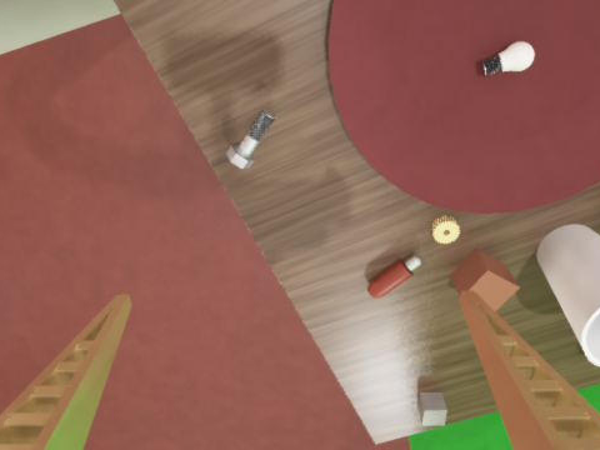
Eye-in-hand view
Seen from the camera, which is farther off, the bulb at (509, 59) or the gear at (445, 229)? the gear
Seen from the camera, which is farther off, the bolt at (250, 140) or the plug at (394, 276)? the plug
Seen from the camera, which is farther off, the spot at pixel (253, 439) or the spot at pixel (433, 153)? the spot at pixel (253, 439)
Seen from the camera, which is farther off, the cube at (485, 279) or the spot at pixel (310, 21)? the cube at (485, 279)
What's the distance to the spot at pixel (475, 6) from the camera position? A rough figure will do. Spell it out. thirty-three centimetres
Pick the nearer of the spot at pixel (233, 343) and the spot at pixel (486, 39). the spot at pixel (486, 39)
